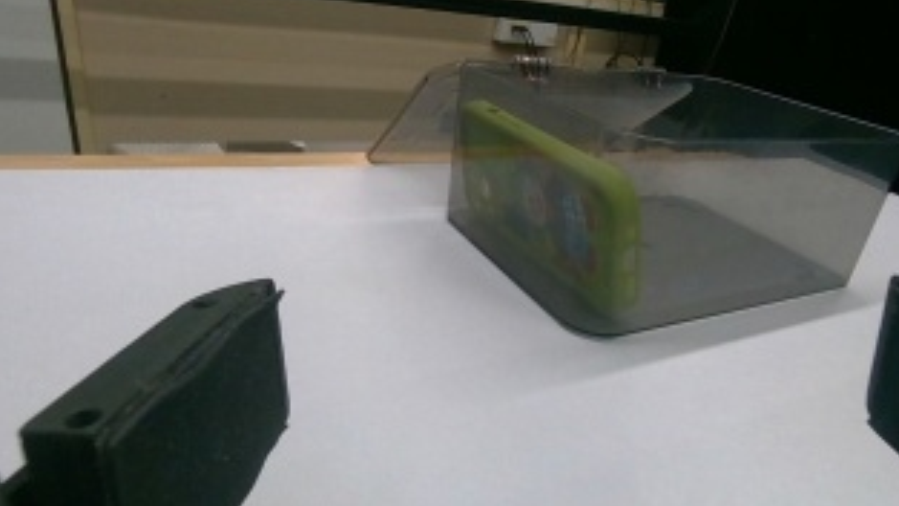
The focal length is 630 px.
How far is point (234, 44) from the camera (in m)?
1.328
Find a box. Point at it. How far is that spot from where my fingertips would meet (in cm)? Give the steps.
Where the fingertips would meet: at (563, 305), depth ≈ 11.4 cm
Box: at (676, 202), depth ≈ 27.7 cm
Forward = object depth - fingertip depth = 27.7 - 11.4 = 16.3 cm
Right of the fingertips ≈ 6.4 cm
Down from the fingertips ≈ -3.5 cm
Total distance = √(forward² + right² + down²) = √(16.3² + 6.4² + (-3.5)²) = 17.9 cm
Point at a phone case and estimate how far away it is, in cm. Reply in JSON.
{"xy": [552, 214], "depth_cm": 29.9}
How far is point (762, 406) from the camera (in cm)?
26.7
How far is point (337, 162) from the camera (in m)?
0.532
